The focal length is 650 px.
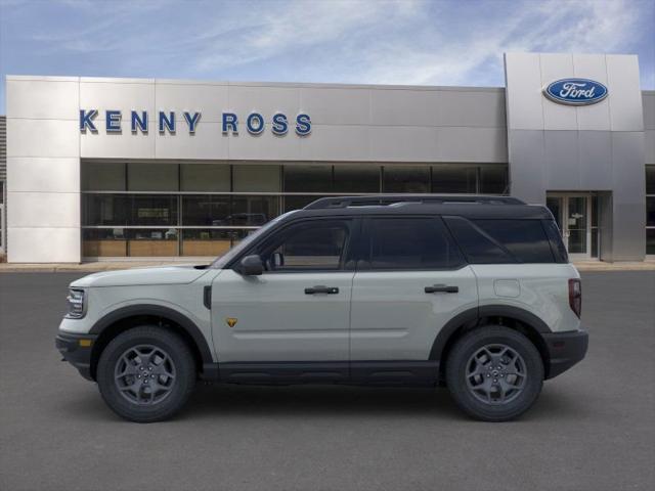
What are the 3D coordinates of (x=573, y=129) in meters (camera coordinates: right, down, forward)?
(8.95, -4.23, 23.67)

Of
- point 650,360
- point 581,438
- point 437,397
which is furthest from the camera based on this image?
point 650,360

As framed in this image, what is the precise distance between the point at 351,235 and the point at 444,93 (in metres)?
19.7

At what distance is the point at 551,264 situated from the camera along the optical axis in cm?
540

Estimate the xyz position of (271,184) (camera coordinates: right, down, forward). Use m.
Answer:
(-2.14, -2.34, 24.98)

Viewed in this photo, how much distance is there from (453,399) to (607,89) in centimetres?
2172

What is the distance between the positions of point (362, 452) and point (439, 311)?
1.33m

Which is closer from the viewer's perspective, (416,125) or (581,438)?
(581,438)

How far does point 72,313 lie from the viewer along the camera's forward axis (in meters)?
5.43

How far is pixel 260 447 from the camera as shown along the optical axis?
4668 mm

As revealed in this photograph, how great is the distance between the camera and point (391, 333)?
525 cm

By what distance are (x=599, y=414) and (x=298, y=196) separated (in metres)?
19.9

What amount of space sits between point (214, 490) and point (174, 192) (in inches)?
850

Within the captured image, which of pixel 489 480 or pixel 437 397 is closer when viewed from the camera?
pixel 489 480

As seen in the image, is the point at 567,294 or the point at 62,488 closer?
the point at 62,488

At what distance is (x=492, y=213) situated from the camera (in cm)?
553

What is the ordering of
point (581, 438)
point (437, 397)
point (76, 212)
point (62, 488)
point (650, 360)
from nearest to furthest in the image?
point (62, 488), point (581, 438), point (437, 397), point (650, 360), point (76, 212)

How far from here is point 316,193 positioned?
974 inches

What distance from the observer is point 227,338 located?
5.22m

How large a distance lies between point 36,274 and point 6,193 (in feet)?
16.8

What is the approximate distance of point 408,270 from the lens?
536 centimetres

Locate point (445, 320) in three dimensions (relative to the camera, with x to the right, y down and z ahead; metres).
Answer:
(0.95, 0.61, 5.25)

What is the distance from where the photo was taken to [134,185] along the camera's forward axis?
24.7 m
